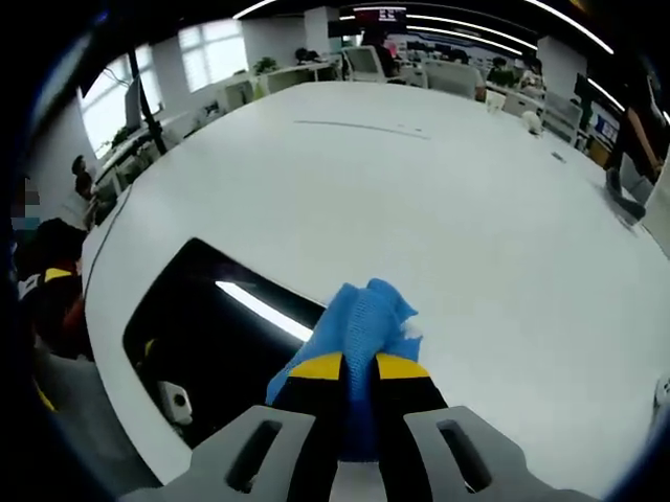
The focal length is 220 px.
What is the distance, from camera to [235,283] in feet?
0.557

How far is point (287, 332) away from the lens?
143 millimetres

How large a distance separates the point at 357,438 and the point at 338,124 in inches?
18.39

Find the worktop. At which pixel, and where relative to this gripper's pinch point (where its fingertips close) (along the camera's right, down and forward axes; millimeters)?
(440, 199), offset (92, -118, 98)

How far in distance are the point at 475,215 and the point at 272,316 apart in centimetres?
21.9

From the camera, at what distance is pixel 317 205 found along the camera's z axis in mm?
227

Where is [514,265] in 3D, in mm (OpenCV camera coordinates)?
(159, 9, 167)

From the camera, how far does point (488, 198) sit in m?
0.227

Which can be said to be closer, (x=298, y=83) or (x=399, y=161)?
(x=399, y=161)

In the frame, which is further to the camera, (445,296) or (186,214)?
(186,214)

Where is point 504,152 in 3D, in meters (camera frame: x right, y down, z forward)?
(0.308, -0.205, 0.320)

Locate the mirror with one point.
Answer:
[204,331]

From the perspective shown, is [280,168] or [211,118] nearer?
[280,168]

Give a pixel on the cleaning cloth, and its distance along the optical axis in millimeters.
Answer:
[361, 319], 113 millimeters

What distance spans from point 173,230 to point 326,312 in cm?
25.1

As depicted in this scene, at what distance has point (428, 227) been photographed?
0.200 m

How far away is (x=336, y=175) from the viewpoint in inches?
10.31

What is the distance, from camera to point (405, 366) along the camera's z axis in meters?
0.089

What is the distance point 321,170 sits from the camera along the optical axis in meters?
0.271

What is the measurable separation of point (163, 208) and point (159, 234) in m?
0.076
